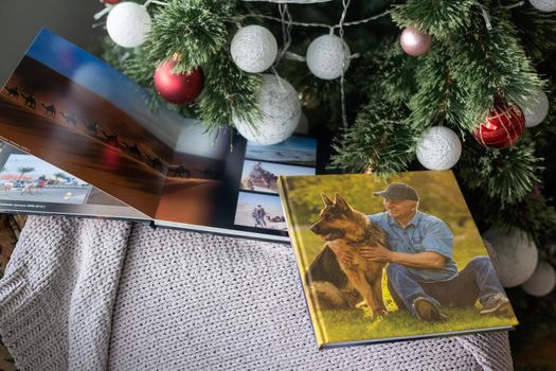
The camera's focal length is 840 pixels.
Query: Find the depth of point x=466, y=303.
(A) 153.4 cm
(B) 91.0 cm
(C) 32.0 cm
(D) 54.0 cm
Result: B
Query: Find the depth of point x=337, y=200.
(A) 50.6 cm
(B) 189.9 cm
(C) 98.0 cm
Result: C
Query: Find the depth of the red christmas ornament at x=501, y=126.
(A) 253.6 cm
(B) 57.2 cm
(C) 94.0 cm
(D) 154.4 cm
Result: C
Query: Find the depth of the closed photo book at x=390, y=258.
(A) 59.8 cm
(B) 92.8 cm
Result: B
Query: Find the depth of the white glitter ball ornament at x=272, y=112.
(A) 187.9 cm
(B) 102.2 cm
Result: B
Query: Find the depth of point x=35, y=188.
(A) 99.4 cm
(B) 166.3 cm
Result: A
